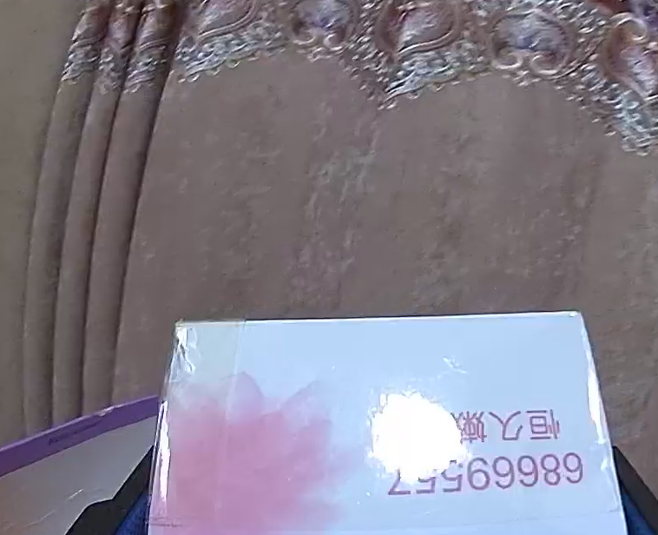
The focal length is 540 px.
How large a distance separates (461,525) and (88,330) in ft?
2.234

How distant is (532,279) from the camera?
530mm

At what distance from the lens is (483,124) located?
0.557m

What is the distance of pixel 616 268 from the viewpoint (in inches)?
19.01

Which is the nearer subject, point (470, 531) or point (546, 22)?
point (470, 531)

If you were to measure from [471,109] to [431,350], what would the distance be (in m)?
0.510

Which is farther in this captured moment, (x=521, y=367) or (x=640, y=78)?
(x=640, y=78)

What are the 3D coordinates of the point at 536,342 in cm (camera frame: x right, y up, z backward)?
(4.2, -1.5, -10.2)

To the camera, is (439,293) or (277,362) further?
(439,293)

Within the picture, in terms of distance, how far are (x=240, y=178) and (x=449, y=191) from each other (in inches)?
9.77

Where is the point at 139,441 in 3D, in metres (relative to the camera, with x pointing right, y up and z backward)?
(-0.112, -0.099, -0.285)

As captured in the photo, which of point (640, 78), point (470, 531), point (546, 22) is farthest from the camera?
point (546, 22)

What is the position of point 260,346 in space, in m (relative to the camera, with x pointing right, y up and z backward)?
(-0.014, -0.016, -0.107)

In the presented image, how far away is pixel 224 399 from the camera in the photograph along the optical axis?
0.101m

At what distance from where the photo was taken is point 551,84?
1.766 ft

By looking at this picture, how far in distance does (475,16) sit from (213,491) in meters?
0.585

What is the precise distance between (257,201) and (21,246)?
1.179 feet

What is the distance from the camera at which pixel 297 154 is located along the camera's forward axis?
63.2cm

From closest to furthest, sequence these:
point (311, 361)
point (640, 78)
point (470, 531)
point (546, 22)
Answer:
point (470, 531) → point (311, 361) → point (640, 78) → point (546, 22)

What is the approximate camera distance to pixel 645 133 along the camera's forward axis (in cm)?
45.7

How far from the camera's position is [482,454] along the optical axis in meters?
0.089

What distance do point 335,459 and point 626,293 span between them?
0.493 metres

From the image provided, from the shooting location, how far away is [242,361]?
0.105m
